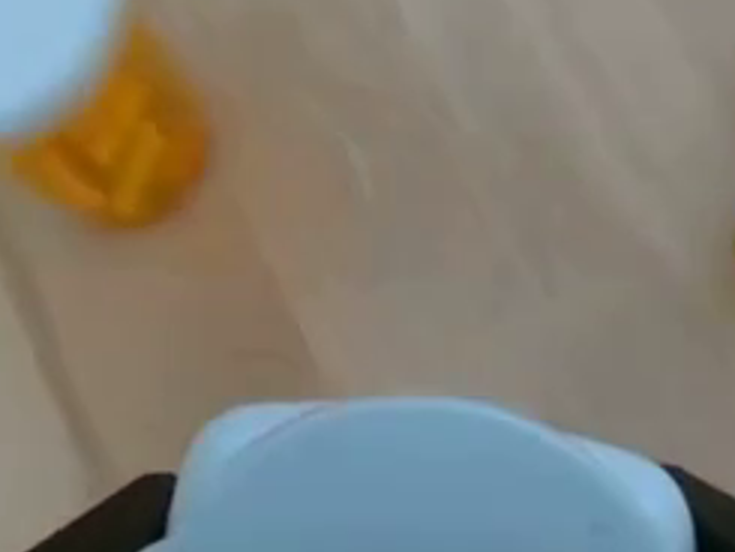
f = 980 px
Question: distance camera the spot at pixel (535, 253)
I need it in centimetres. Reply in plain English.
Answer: Along the camera's viewing axis, the spot at pixel (535, 253) is 19.1 centimeters out.

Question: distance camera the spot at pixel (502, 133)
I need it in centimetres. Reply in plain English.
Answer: Along the camera's viewing axis, the spot at pixel (502, 133) is 19.7 centimeters out.

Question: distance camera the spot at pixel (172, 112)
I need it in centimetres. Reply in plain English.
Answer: Along the camera's viewing axis, the spot at pixel (172, 112) is 18.0 centimeters out.

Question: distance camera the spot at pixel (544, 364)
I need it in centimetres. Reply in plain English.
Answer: Along the camera's viewing axis, the spot at pixel (544, 364) is 18.6 centimeters out.

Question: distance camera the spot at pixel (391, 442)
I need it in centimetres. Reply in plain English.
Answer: Along the camera's viewing axis, the spot at pixel (391, 442) is 7.0 centimeters out.

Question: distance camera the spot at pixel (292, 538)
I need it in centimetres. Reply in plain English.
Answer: Along the camera's viewing axis, the spot at pixel (292, 538) is 6.8 centimeters out.

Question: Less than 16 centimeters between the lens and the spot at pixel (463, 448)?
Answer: yep

